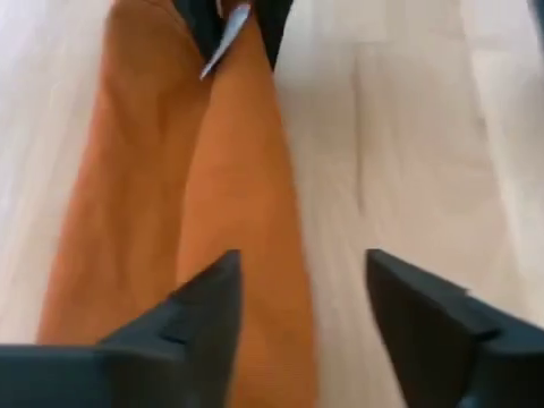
Query: Pixel 0,263 is how far from the camera? [cm] Digits only.
Result: 17.6
Query: Pixel 166,377 is how far from the camera? [cm] Digits only.
Result: 5.1
Query: Pixel 415,23 is how far from the camera? [cm] Digits only.
Result: 24.0
Query: Pixel 237,283 is how far from the camera? [cm] Digits only.
Result: 9.2
Query: Pixel 107,188 is how far from the camera? [cm] Digits only.
Result: 18.0
Query: Pixel 484,36 is how far from the camera? [cm] Digits only.
Result: 23.3
Query: In the actual world, pixel 442,206 is how far from pixel 237,283? [cm] Digits only.
Result: 13.2
